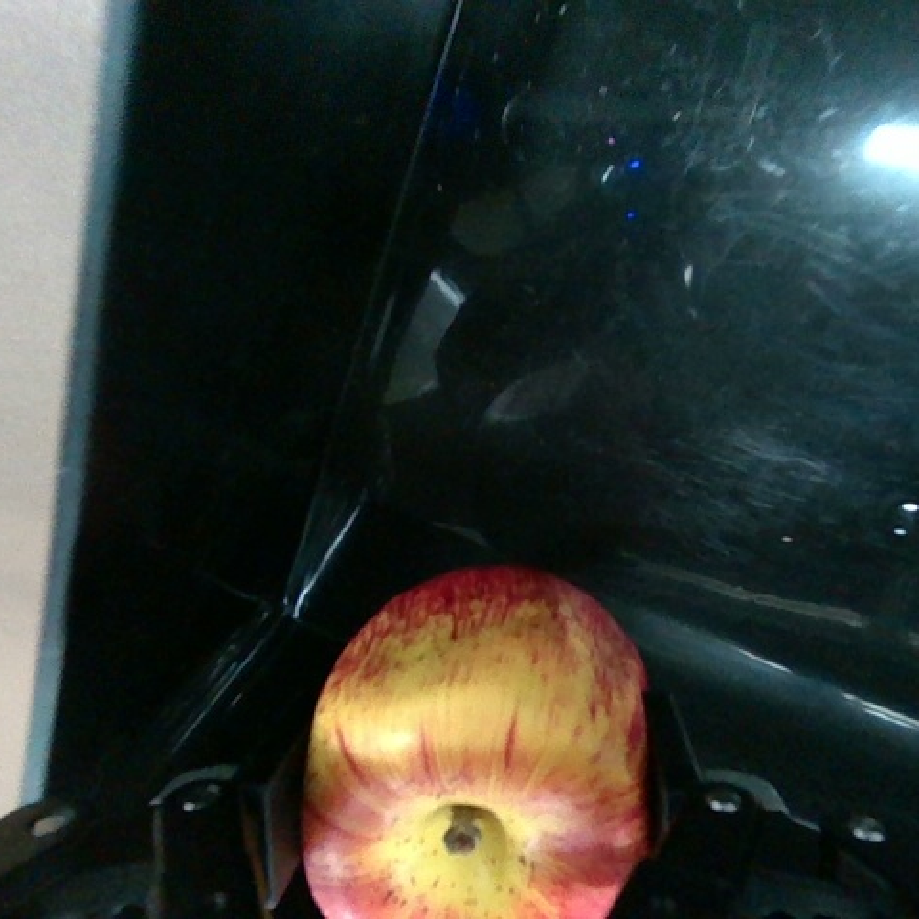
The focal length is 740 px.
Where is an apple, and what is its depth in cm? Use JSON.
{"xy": [479, 745], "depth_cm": 12.1}
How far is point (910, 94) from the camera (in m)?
0.155
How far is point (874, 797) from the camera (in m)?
0.216
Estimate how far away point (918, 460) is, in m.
0.187
